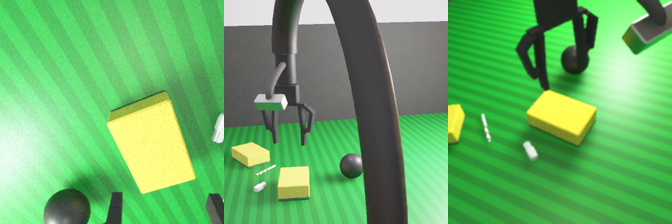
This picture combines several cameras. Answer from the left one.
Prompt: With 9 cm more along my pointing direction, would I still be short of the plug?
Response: Yes

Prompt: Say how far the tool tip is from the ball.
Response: 16.5 cm

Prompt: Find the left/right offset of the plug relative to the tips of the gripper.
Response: Right 8.4 cm

